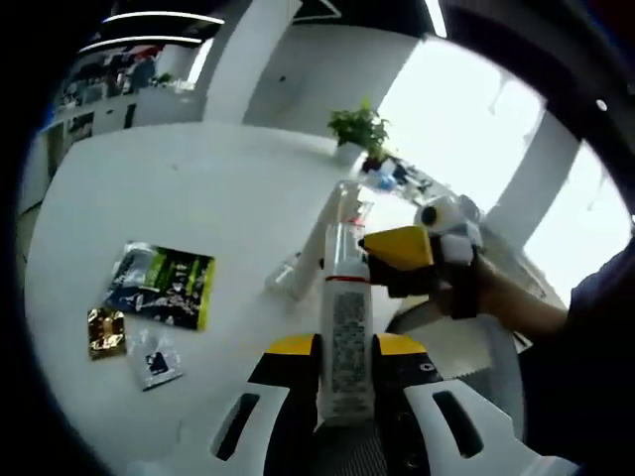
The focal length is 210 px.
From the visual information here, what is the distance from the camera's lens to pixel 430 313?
0.989 feet

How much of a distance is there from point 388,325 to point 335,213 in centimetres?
23.0

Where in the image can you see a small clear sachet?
(148, 360)

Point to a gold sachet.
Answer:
(104, 332)

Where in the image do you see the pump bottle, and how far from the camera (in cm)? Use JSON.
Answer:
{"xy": [349, 203], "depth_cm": 19.0}

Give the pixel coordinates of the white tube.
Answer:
(322, 223)

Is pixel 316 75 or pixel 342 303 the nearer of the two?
pixel 342 303

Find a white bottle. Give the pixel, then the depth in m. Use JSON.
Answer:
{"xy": [347, 327], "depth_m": 0.101}

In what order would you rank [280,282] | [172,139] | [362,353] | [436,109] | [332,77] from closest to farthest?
[362,353], [280,282], [172,139], [436,109], [332,77]

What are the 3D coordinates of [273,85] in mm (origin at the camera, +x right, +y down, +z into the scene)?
(-936, -2296, 2302)

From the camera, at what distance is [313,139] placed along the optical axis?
1.367 m

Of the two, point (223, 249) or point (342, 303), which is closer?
point (342, 303)

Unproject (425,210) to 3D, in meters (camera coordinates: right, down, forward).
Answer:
(0.101, -0.039, 0.228)

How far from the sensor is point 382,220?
65.4 cm

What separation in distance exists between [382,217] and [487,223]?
1.966 metres

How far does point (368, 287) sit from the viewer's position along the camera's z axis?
11.4 cm

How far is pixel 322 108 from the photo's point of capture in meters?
2.296

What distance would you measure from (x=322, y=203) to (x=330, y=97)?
94.25 inches

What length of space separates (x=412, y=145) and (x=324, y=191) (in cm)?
195.5

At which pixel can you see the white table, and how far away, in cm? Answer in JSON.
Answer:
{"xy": [198, 188], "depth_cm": 37.4}

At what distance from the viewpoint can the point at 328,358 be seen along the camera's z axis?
0.307ft

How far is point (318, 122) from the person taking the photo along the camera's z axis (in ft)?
7.879

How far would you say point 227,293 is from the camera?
241 millimetres
